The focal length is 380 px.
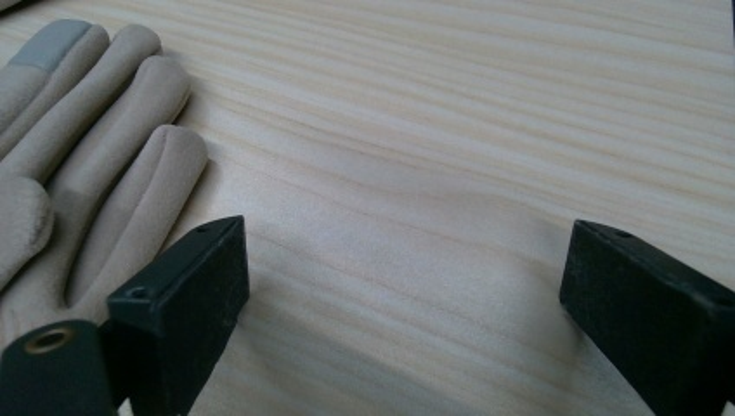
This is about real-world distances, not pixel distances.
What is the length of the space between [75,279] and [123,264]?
0.50 inches

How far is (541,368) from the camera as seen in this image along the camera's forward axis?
0.311 ft

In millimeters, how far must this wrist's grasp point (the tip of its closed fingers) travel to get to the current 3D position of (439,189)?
19

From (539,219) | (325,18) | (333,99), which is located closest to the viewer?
(539,219)

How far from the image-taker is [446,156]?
4.87 inches

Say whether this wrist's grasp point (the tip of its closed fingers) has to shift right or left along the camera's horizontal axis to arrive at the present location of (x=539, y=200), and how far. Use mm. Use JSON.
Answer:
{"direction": "right", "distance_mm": 45}

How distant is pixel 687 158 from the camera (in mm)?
122

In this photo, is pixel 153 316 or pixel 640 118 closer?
pixel 153 316

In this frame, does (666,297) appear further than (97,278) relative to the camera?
No

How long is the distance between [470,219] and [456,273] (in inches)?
0.70

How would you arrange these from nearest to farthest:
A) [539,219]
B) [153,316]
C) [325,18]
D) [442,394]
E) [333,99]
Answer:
[153,316] → [442,394] → [539,219] → [333,99] → [325,18]

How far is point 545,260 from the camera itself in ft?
0.352

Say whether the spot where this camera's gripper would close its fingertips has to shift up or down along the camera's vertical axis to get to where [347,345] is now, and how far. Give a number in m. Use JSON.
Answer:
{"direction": "down", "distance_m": 0.029}

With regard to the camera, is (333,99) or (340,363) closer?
(340,363)

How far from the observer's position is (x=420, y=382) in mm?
93

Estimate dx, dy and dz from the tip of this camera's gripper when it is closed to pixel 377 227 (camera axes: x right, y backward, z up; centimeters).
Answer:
(-0.6, 0.0, 0.1)

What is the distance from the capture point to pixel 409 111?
0.435ft

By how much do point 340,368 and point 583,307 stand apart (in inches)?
2.29

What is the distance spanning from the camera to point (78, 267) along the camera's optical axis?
0.343 ft

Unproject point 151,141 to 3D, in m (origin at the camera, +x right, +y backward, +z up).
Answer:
(-0.067, -0.117, 0.021)

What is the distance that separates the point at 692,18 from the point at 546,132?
90 millimetres

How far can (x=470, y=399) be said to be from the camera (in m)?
0.091

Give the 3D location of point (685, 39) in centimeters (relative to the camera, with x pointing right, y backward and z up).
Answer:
(12.4, -14.6, 6.6)

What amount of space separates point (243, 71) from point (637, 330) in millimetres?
142

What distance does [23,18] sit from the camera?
0.511 feet

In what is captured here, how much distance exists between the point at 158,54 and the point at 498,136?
12.6 centimetres

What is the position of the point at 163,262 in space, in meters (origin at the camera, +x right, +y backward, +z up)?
(-0.035, -0.065, -0.010)
